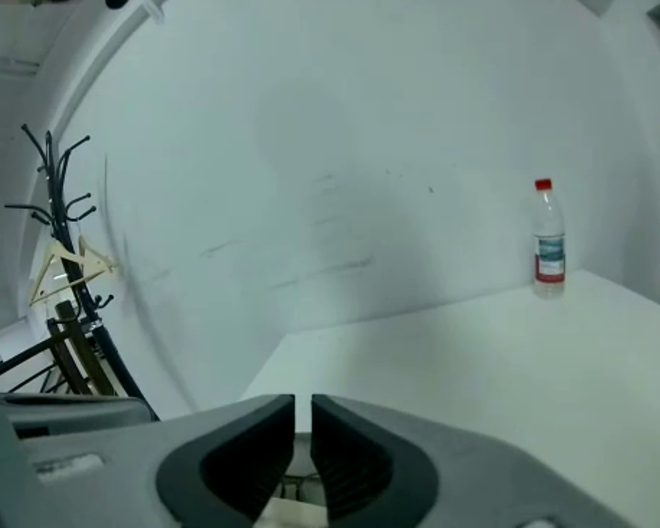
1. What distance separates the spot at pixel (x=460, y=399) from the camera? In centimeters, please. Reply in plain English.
Somewhere near 24.0 cm.
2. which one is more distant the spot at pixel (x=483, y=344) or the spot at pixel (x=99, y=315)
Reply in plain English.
the spot at pixel (x=99, y=315)
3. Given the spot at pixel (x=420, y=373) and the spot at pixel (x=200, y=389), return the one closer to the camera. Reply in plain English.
The spot at pixel (x=420, y=373) is closer.
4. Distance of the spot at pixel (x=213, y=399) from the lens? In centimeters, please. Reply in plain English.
Around 73.1 cm.
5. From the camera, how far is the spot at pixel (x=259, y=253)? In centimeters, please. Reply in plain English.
Depth: 55.5 cm.
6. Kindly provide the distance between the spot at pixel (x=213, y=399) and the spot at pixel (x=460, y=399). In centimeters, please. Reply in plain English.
My estimate is 91.2 cm.
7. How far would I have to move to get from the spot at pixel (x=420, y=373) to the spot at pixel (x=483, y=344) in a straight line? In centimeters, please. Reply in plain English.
I get 12.3 cm.
